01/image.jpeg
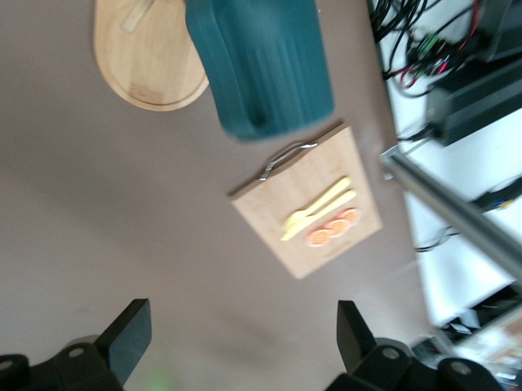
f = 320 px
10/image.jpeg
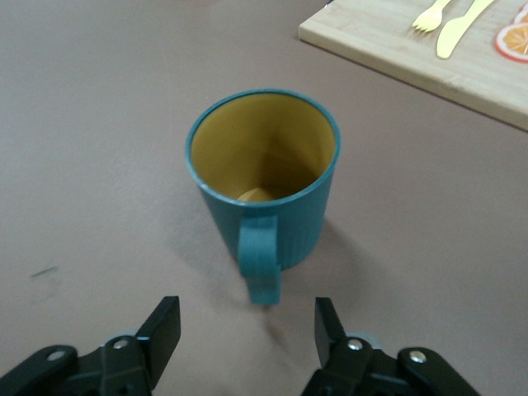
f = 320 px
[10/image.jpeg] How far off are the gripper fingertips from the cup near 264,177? 12.4 centimeters from the fingertips.
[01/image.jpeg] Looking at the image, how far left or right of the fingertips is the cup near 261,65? Best guess: 0.9 centimeters right.
